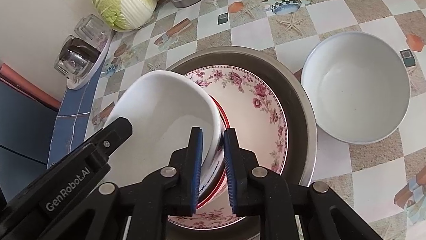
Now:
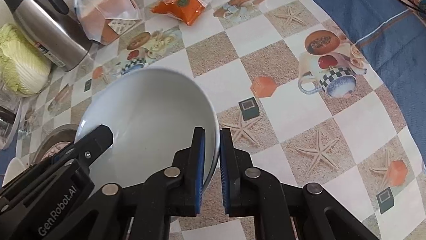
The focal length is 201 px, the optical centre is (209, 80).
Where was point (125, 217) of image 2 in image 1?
on the gripper
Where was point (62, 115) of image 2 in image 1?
[182, 48]
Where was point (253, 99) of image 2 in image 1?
[409, 50]
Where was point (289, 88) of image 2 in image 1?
out of view
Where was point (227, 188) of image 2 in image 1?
on the gripper
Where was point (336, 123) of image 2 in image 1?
out of view
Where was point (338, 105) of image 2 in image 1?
out of view
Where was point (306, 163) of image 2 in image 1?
out of view
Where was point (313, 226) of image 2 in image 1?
on the gripper
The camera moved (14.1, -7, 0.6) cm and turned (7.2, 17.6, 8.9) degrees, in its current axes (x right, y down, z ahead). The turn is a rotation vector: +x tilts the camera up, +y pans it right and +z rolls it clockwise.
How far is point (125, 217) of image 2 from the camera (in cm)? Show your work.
Match in image 1: it moves with the camera, so can't triangulate
Depth ≈ 6.0 cm
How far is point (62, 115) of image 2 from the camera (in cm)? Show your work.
Match in image 1: (182, 48)
Lens distortion: too large to triangulate
Depth ≈ 33.4 cm
